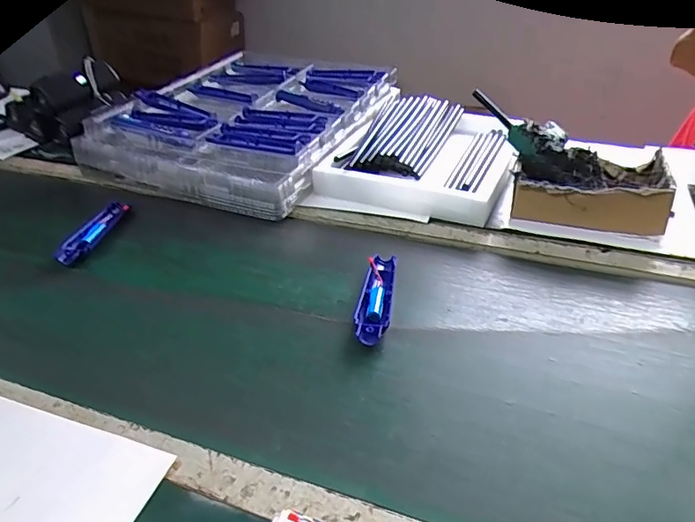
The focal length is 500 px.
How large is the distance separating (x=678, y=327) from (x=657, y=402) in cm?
13.8

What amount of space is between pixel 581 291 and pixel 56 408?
1.986 ft

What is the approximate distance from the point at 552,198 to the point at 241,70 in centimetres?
87.4

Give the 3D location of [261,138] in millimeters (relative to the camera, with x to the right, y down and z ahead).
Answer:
(-155, -219, 896)

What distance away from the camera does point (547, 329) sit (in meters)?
0.570

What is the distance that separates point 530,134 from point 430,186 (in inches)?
6.77

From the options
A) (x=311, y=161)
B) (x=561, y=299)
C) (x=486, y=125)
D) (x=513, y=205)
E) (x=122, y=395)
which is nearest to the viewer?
(x=561, y=299)

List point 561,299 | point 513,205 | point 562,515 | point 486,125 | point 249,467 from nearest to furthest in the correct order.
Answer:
point 562,515 < point 249,467 < point 561,299 < point 513,205 < point 486,125

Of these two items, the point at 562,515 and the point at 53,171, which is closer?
the point at 562,515

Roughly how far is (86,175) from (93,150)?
0.072 m

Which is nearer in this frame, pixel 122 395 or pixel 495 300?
pixel 495 300

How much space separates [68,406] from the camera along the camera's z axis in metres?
0.494

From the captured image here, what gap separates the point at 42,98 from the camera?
3.358ft

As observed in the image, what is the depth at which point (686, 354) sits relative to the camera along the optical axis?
53.2cm

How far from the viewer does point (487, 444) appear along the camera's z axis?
17.54 inches

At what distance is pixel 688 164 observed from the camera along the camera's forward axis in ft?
2.921

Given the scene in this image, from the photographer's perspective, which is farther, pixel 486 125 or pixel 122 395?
pixel 122 395

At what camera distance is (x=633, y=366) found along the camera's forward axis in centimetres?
51.6

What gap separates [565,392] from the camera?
485 millimetres

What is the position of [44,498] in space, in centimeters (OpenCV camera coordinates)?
(-24.4, 19.1, 40.2)

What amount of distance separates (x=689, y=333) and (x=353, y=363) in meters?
0.381

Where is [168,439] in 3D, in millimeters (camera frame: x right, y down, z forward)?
(-162, 161, 452)

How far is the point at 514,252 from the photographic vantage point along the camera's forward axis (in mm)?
701
